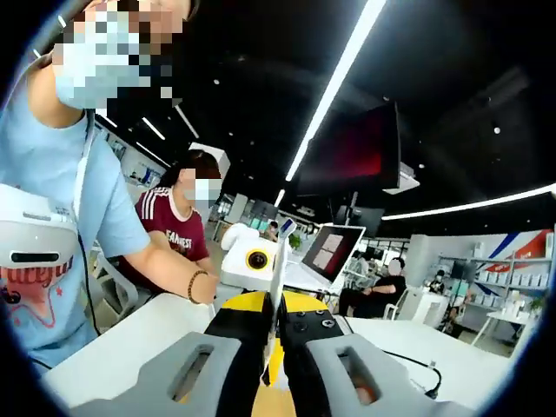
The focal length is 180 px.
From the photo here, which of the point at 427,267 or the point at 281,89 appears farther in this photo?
the point at 427,267

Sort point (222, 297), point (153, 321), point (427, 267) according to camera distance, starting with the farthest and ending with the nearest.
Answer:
point (427, 267), point (153, 321), point (222, 297)

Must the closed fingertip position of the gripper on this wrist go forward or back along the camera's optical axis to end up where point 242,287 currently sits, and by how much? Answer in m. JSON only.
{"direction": "forward", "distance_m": 0.067}

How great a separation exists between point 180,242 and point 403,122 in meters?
2.920

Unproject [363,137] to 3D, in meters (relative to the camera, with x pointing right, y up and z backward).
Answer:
(0.349, 0.284, -0.628)

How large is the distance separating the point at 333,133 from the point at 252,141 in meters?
3.555

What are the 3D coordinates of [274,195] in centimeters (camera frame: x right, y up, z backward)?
(-3.3, 43.9, -593.5)

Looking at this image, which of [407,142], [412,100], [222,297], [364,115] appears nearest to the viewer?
[222,297]

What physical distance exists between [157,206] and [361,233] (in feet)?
2.389

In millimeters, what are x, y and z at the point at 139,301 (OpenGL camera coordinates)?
(-494, -337, -471)

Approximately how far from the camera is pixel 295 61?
5.742ft

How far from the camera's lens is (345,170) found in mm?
689

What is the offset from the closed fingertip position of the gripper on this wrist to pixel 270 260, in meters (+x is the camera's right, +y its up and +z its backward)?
(-0.016, -0.001, -0.073)

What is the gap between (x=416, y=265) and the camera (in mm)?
4119

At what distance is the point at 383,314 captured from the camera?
5.332ft

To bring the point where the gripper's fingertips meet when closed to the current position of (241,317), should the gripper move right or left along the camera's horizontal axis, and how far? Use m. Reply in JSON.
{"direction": "left", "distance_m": 0.027}

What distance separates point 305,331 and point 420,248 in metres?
6.249

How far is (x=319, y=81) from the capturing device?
1943 mm

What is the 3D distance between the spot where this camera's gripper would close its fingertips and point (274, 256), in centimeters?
7.6

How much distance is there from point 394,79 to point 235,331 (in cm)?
260.7

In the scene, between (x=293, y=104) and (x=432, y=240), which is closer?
(x=293, y=104)

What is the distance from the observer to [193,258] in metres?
0.768

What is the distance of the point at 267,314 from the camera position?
0.083 metres

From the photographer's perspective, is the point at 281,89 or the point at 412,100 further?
the point at 281,89

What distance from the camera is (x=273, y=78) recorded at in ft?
7.041

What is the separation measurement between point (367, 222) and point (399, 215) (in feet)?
10.683

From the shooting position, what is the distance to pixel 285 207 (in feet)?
19.606
